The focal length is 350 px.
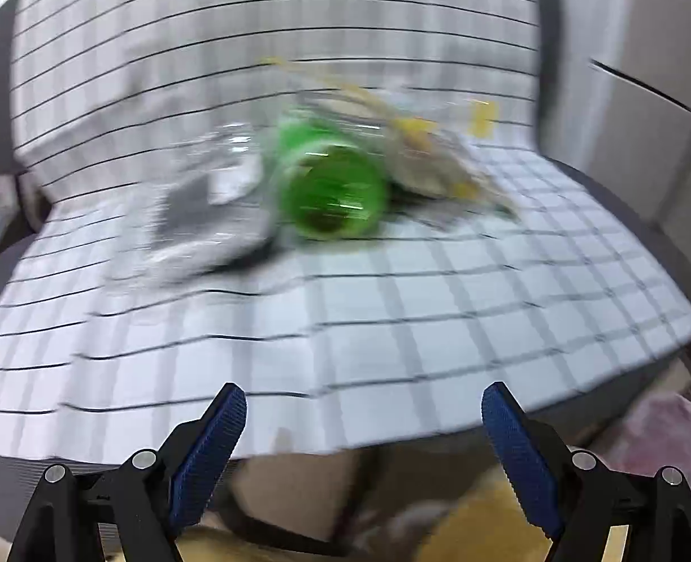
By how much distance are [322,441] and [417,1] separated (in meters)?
0.444

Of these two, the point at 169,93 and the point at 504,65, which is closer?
the point at 169,93

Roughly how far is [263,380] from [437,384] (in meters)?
0.090

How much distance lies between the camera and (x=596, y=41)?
0.356 m

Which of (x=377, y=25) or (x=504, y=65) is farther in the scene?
(x=504, y=65)

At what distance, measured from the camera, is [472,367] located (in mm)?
181

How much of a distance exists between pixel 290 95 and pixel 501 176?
26.0 cm

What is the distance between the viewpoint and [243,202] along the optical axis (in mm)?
226

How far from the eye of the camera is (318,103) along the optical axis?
23.3 cm

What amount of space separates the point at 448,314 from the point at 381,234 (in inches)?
3.41

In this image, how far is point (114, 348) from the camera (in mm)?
189

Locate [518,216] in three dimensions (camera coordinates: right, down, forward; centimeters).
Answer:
(16.2, -6.2, 29.4)

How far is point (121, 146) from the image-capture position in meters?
0.327

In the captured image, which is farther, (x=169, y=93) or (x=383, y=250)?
(x=169, y=93)

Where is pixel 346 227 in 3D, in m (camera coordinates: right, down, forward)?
(0.001, -0.036, 0.233)

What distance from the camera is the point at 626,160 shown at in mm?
499

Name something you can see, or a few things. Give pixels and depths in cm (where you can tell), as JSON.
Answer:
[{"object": "checked cloth", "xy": [415, 319], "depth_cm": 20.4}, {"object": "clear plastic bag", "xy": [200, 211]}, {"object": "green plastic bottle", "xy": [329, 191], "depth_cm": 21.5}, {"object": "pink-lined bin", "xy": [680, 453]}]

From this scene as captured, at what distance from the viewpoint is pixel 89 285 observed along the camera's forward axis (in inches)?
9.55
